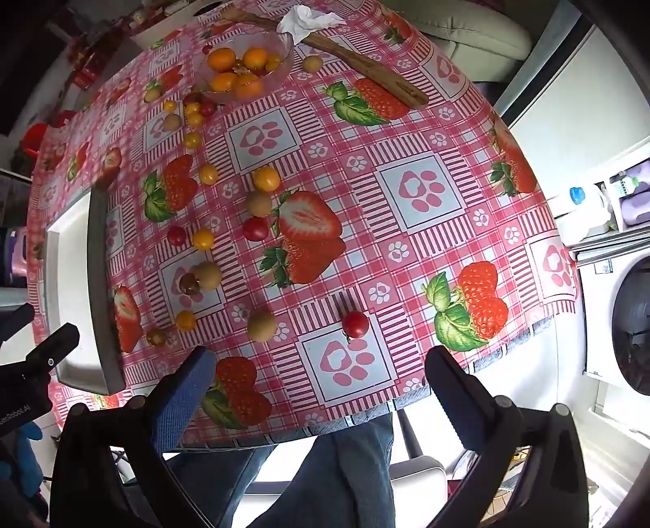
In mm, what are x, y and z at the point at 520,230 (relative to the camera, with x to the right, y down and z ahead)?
(209, -48, 193)

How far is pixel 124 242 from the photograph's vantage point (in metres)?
0.255

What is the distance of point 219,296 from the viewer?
0.234 meters

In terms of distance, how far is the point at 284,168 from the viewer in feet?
0.762

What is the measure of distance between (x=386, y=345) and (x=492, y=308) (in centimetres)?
11.3

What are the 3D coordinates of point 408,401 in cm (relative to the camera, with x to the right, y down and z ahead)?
(8.4, 11.7, 20.5)

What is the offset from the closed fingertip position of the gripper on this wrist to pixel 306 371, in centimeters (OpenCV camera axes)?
(-1.3, 5.1, 9.1)

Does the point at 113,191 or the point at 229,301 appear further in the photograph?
the point at 113,191

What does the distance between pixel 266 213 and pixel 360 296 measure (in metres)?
0.114

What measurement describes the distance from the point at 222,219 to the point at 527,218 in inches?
12.49

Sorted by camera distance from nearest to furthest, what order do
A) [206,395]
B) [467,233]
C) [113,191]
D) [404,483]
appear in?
[467,233] → [206,395] → [113,191] → [404,483]

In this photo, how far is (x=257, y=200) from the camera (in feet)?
0.697

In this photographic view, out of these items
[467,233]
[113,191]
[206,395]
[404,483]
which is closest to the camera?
[467,233]

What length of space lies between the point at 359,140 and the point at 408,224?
0.328 ft

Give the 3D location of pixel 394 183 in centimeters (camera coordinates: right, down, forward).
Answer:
(7.3, -9.0, 22.0)

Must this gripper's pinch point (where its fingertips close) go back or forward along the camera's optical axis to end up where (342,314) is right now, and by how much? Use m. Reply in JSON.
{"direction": "forward", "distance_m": 0.090}

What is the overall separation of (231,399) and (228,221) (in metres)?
0.182

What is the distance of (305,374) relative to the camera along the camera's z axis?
22.1 centimetres

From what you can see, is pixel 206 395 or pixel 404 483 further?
pixel 404 483

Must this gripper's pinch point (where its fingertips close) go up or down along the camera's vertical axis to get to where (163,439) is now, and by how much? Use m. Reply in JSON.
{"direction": "down", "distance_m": 0.017}

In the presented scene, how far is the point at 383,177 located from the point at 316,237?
8.8cm

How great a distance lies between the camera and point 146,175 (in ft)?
0.839

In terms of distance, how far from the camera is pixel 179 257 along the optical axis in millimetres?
242

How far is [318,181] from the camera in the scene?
0.228m

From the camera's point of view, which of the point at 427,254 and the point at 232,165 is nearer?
the point at 427,254

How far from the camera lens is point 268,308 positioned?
0.228m

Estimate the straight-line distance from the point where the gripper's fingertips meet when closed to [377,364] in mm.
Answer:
108
